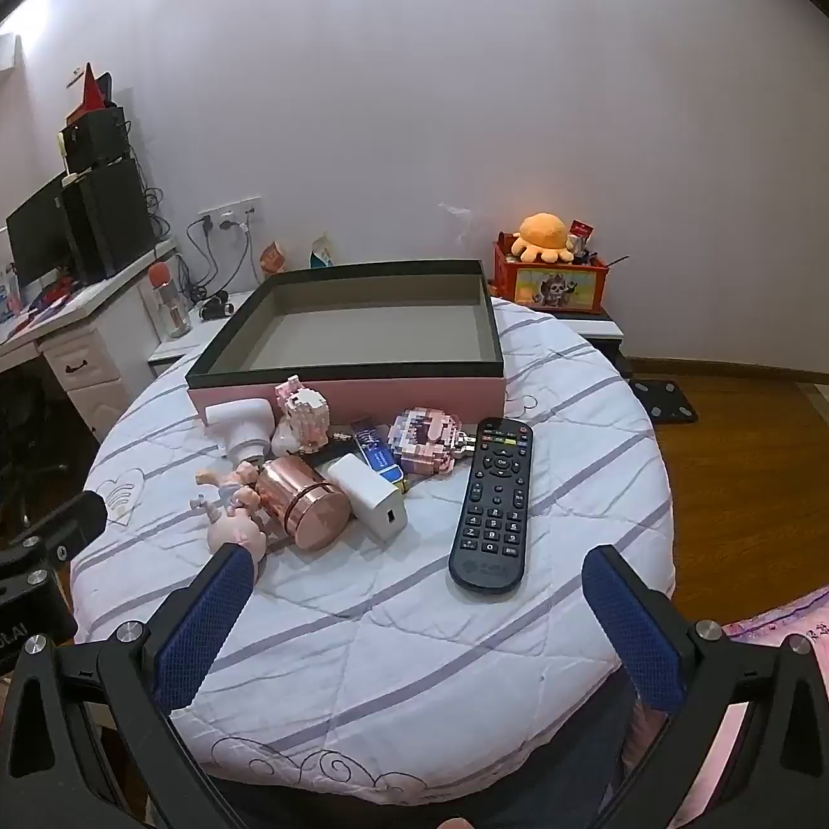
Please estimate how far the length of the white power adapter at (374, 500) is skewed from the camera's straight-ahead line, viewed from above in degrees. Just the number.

43

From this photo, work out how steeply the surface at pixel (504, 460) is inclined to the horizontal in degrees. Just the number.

3

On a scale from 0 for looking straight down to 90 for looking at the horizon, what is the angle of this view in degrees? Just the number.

49

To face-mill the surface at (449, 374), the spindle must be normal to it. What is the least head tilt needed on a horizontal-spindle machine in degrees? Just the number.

11

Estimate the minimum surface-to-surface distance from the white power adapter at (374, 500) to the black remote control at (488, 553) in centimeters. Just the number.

3.5

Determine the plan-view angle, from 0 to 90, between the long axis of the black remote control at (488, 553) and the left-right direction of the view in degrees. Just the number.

75

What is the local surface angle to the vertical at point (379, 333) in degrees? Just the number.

89

